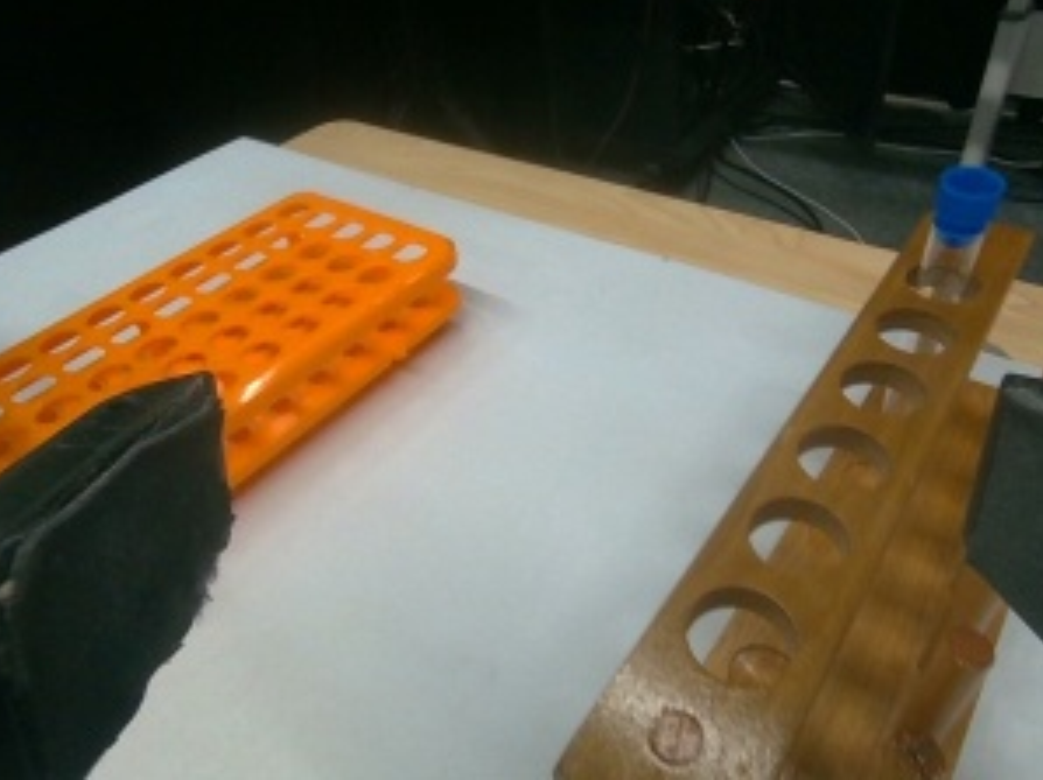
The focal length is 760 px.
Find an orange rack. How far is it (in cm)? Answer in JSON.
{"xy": [309, 295], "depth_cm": 34.7}
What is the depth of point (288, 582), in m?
0.285
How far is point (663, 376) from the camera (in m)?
0.352
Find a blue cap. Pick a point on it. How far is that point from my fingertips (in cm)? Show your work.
Where the fingertips would meet: at (576, 403), depth: about 11.2 cm
Blue cap: at (974, 187), depth: about 22.0 cm
Forward = object depth - fingertip depth = 22.0 - 11.2 = 10.8 cm
Right of the fingertips: about 12.4 cm
Down from the fingertips: about -5.7 cm
Straight-line distance = sqrt(forward^2 + right^2 + down^2) = sqrt(10.8^2 + 12.4^2 + (-5.7)^2) = 17.4 cm
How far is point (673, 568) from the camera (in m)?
0.272
